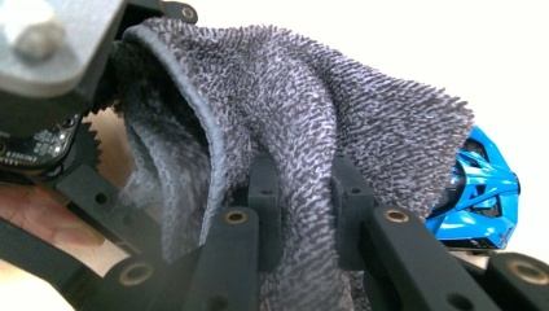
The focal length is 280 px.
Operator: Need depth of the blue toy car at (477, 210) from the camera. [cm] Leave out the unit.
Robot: 12.5
